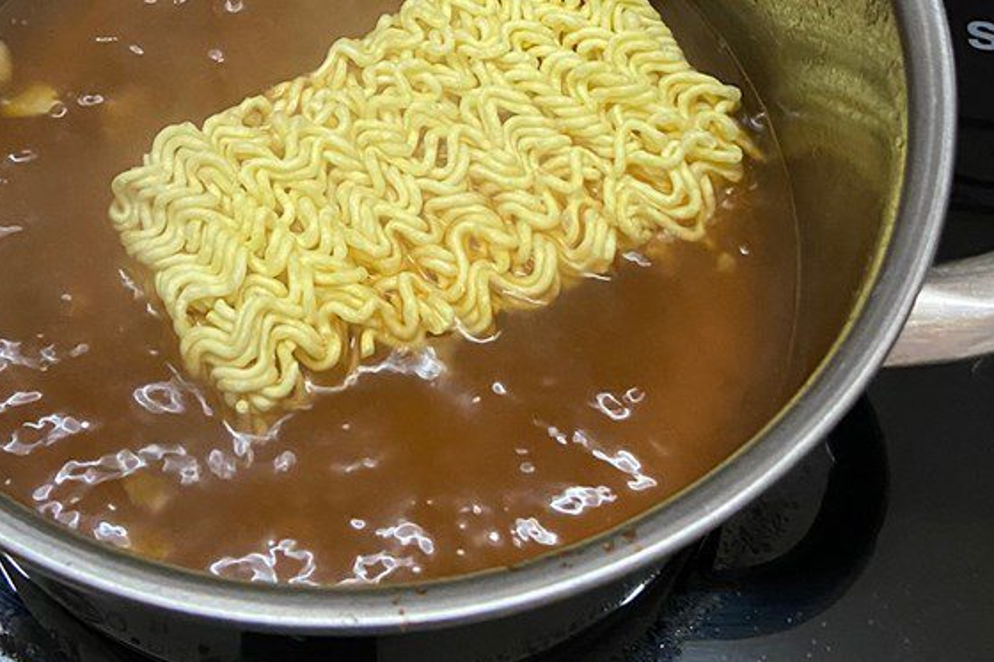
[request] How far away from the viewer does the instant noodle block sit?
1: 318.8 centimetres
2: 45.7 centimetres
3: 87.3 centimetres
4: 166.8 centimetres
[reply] 2
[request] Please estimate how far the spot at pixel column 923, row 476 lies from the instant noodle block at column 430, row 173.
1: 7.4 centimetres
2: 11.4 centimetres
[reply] 2
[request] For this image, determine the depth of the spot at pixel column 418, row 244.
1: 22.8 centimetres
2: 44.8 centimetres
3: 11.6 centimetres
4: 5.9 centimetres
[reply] 2
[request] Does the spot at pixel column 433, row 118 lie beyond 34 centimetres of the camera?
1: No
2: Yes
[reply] 2
